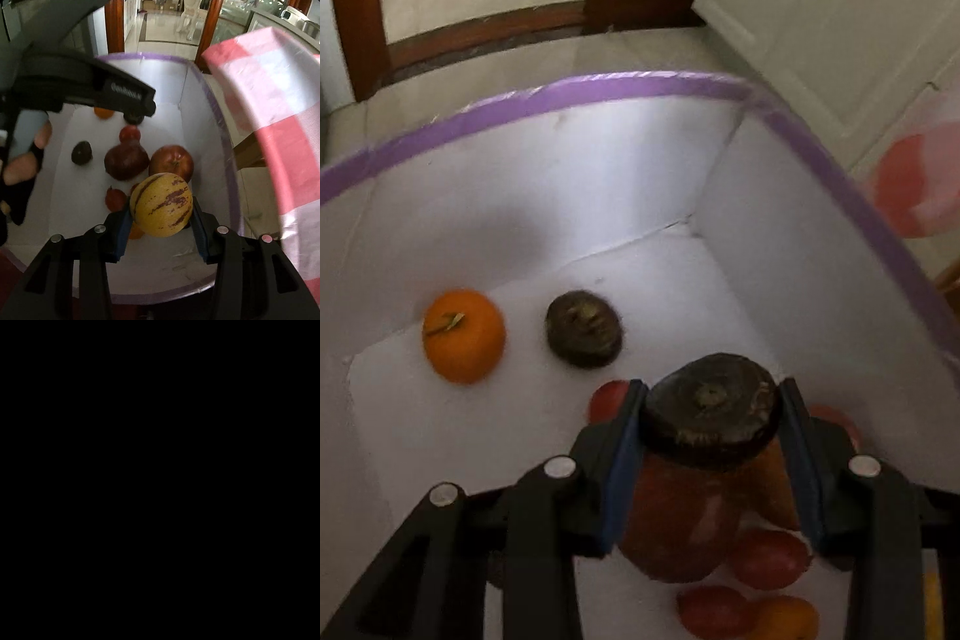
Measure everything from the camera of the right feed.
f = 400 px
depth at the red apple at 681,523 (mm): 147
the dark brown flat fruit at 711,409 depth value (mm): 102
depth at the spot at 527,440 (mm): 191
